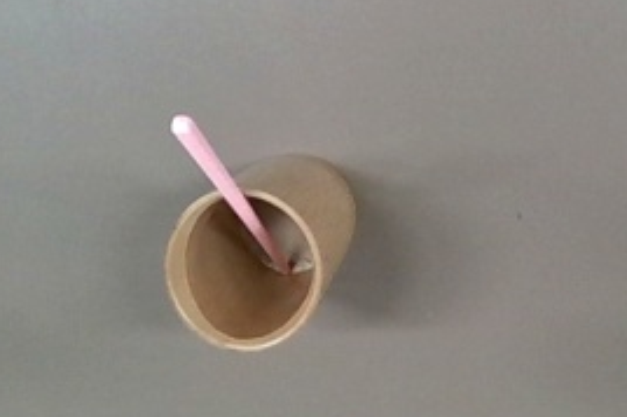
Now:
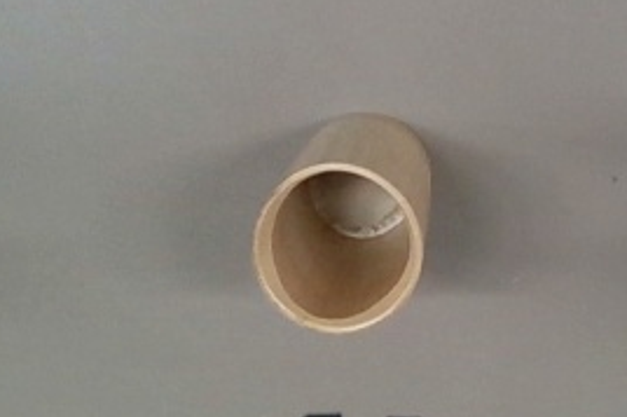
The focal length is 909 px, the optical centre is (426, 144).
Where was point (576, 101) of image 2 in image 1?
[485, 135]
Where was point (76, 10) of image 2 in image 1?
[17, 62]
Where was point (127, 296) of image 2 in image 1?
[68, 334]
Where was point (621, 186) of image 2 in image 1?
[532, 215]
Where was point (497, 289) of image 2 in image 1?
[420, 318]
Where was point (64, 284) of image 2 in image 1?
[8, 324]
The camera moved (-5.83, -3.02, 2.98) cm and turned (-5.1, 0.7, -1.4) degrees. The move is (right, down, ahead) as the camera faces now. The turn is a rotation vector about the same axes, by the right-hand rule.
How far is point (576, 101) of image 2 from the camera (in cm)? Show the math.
In image 1: (485, 135)
Lens distortion: small
Without the rotation = (485, 135) rotated by (5.1, -0.7, 1.4) degrees = (475, 55)
Shift in x = 475 - 576 = -101 px
Pixels from centre = 475 - 426 = 49 px
Depth = (focal length · move right - pixels from centre · move ahead) / shift = (909 · (-5.83) - 49 · 2.98) / (-101) = (-5299.47 - 146.02) / (-101) = -5445.49 / (-101) = 53.9 cm
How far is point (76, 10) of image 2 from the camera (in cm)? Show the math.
In image 1: (17, 62)
Lens distortion: small
Without the rotation = (17, 62) rotated by (5.1, -0.7, 1.4) degrees = (1, -32)
Shift in x = 1 - 76 = -75 px
Pixels from centre = 1 - 426 = -425 px
Depth = (focal length · move right - pixels from centre · move ahead) / shift = (909 · (-5.83) - (-425) · 2.98) / (-75) = (-5299.47 - (-1266.5)) / (-75) = -4032.97 / (-75) = 53.8 cm
